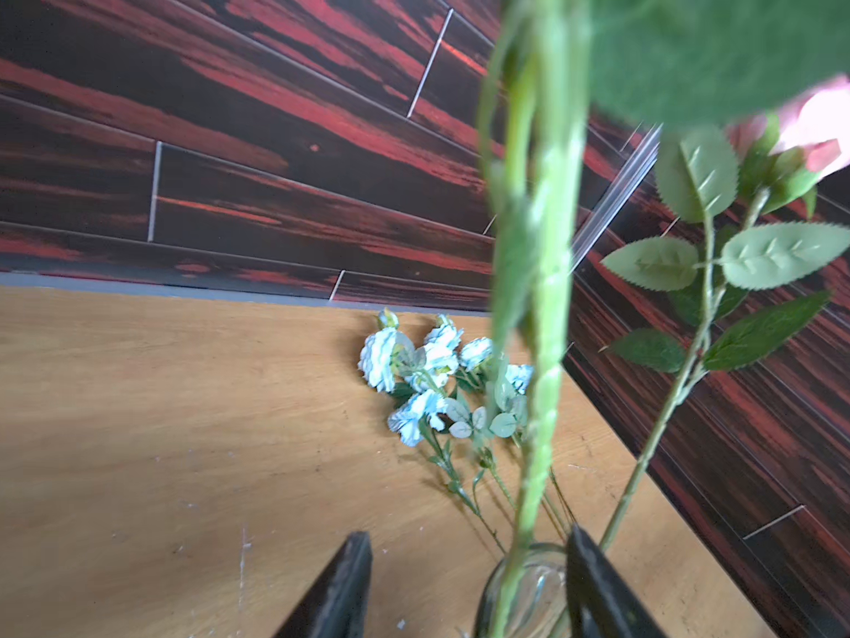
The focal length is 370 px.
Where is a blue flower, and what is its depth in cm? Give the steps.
Position in the image: (427, 404)
Edges: (400, 435), (444, 399)
Size in the image = √((444 − 400)² + (435 − 399)²) = 57 px
True size ≈ 6.5 cm
Depth = focal length × true size ÷ size in the image = 370 × 6.5 ÷ 57 = 42.2 cm
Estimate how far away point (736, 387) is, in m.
0.64
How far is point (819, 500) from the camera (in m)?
0.57
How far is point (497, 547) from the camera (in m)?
0.42
